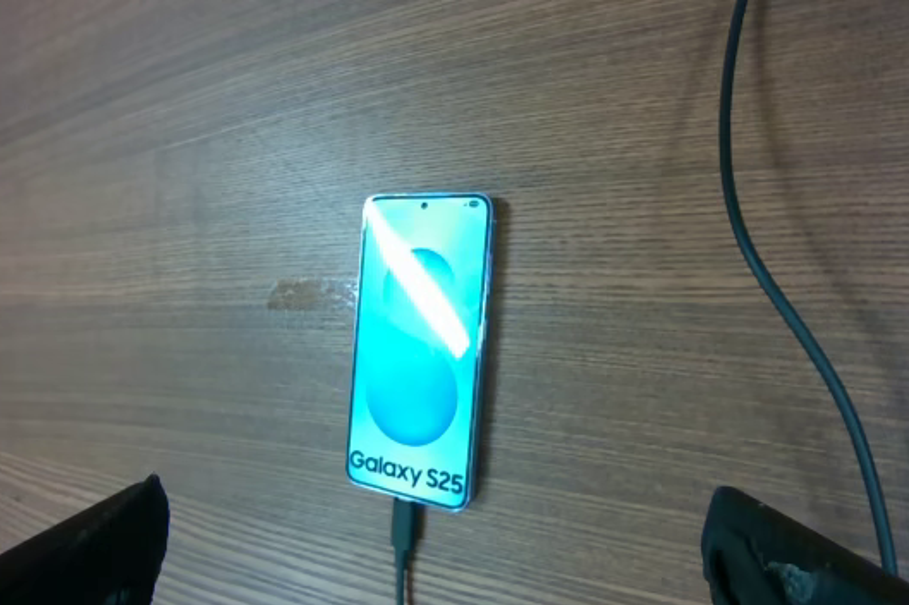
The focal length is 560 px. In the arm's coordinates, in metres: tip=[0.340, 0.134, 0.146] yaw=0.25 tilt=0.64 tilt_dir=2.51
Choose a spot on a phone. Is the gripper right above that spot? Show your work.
Phone: pixel (425, 272)
Where the gripper would land: (594, 407)
Gap right in the picture ≈ -0.079 m
Gap up in the picture ≈ 0.060 m
Picture right, in the arm's axes = (cos(yaw), sin(yaw)) = (cos(0.25), sin(0.25)) = (0.969, 0.247)
Picture up, in the arm's axes = (-sin(yaw), cos(yaw)) = (-0.247, 0.969)
Move = gap right × picture right + gap up × picture up = -0.079 × (0.969, 0.247) + 0.060 × (-0.247, 0.969) = (-0.091, 0.039) m
New position = tip + move = (0.340, 0.134) + (-0.091, 0.039) = (0.249, 0.173) m
Distance to move = √((-0.091)² + 0.039²) = 0.099 m
Lined up (within 0.02 m)? 0.099 ≥ 0.02, so no
